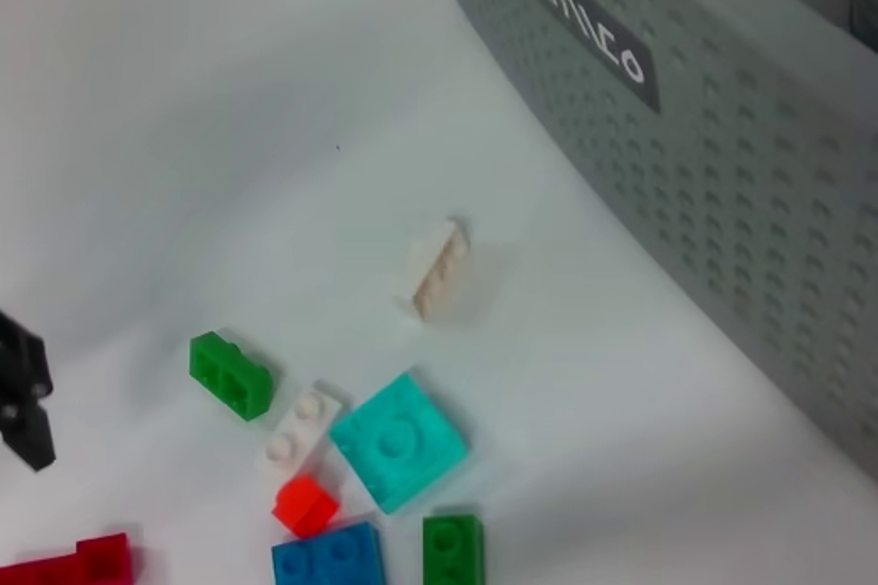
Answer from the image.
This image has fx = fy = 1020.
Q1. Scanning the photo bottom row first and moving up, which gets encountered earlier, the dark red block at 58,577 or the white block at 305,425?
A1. the dark red block

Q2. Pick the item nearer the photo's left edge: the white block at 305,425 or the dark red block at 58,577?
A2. the dark red block

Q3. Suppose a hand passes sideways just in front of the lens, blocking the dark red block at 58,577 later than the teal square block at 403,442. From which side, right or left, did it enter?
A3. right

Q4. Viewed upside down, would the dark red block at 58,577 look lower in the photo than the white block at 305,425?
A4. no

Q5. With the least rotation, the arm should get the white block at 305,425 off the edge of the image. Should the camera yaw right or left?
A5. right

